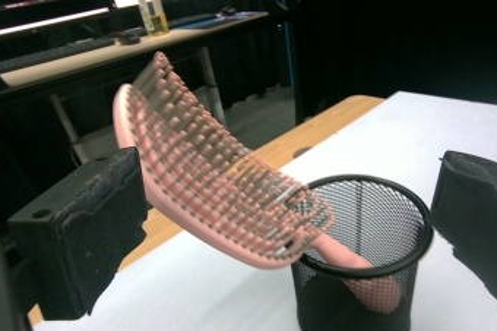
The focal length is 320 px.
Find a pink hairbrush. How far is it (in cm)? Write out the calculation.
Pixel: (256, 214)
Edge pixels: (117, 93), (298, 257)
Size in pixels = sqrt((298 - 117)^2 + (257 - 93)^2) = 244 px
True size ≈ 11.1 cm
Depth = focal length * true size / size in pixels = 320 * 11.1 / 244 = 14.6 cm
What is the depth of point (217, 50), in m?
2.207
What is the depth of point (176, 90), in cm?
13.4
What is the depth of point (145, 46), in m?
1.079
